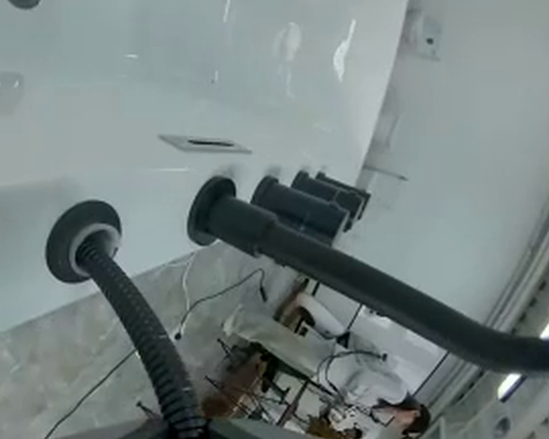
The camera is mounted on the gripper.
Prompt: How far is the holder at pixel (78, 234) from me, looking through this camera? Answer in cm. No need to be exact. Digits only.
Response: 12

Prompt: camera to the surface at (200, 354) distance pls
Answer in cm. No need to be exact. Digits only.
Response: 190

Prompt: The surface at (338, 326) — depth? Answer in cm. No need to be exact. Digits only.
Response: 209

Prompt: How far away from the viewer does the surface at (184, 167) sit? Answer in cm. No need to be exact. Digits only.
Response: 19

